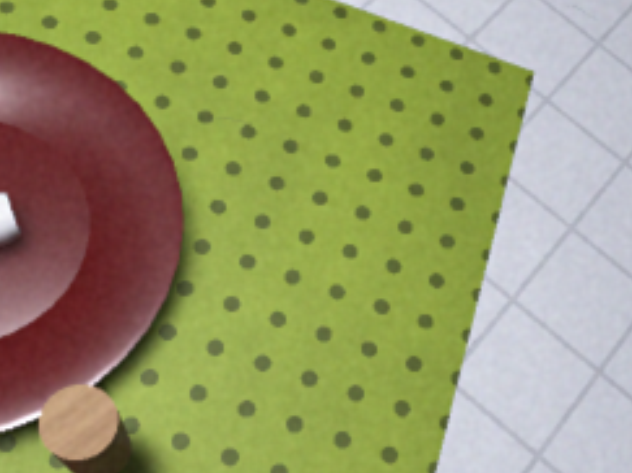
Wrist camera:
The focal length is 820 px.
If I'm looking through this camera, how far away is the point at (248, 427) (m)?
about 0.374 m
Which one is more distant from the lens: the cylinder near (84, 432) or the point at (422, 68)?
the point at (422, 68)
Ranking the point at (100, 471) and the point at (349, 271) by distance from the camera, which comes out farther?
the point at (349, 271)
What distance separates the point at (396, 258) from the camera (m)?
about 0.419 m
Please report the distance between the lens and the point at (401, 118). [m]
about 0.455 m
